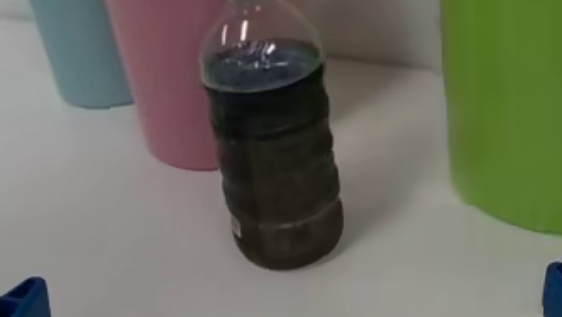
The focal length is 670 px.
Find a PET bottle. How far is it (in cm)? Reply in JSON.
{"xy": [273, 114], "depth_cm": 34.7}
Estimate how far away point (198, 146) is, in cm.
49.2
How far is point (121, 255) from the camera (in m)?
0.425
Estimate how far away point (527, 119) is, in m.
0.358
